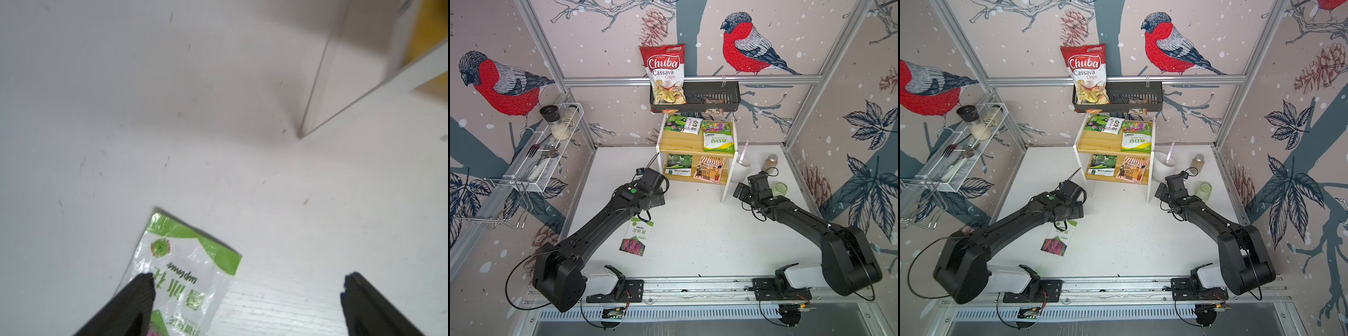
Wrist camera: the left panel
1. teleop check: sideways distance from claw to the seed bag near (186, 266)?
6.5cm to the left
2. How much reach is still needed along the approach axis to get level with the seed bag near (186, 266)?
about 9.9cm
